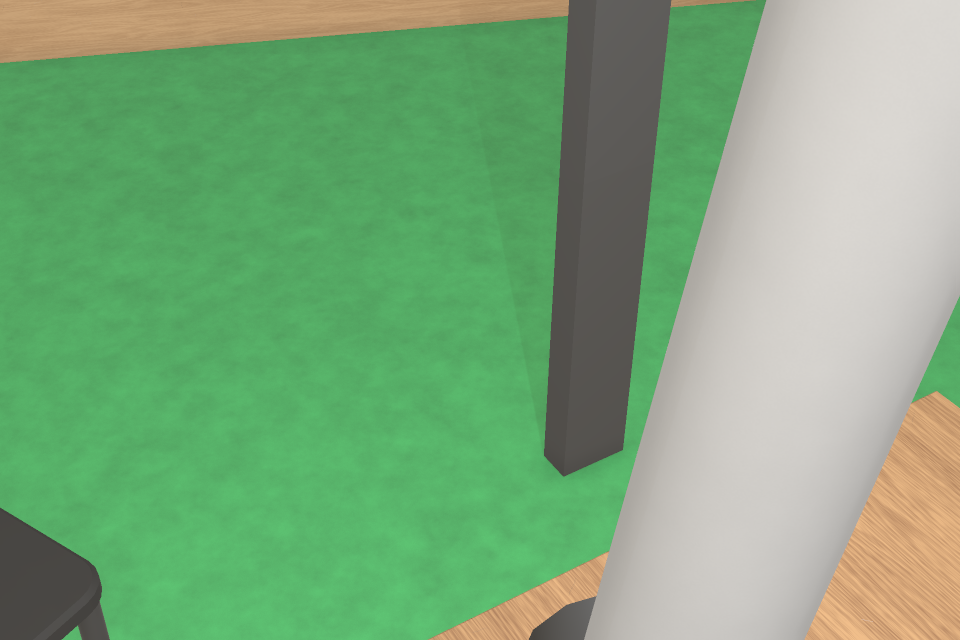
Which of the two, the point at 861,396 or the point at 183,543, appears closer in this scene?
the point at 861,396

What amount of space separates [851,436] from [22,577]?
3.828ft

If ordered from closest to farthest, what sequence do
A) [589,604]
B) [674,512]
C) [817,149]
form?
[817,149] → [674,512] → [589,604]

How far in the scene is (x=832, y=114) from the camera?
0.339 metres

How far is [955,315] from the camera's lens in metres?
2.486

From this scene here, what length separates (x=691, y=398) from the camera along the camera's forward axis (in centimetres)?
41.7

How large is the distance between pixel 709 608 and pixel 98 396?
1.979 m

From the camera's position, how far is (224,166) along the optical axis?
2.878 meters

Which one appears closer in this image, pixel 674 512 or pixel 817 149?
pixel 817 149

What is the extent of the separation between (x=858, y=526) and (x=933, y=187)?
2.171ft

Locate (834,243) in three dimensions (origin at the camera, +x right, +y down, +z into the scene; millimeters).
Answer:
(97, -21, 358)

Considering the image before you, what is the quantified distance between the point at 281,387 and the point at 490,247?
569 mm

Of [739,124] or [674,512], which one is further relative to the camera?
[674,512]

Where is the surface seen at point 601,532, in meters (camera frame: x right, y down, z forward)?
(0.190, 0.333, 2.047)

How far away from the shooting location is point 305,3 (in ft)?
10.864

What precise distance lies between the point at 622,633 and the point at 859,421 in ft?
0.458

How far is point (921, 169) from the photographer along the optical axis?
340mm

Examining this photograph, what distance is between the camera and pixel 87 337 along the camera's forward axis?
241.1 cm

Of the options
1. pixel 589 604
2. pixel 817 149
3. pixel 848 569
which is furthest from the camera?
pixel 848 569

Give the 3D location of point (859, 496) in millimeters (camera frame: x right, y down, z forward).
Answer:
(125, 58, 431)

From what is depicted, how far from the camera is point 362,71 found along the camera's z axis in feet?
10.591

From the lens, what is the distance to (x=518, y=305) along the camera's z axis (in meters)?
2.498
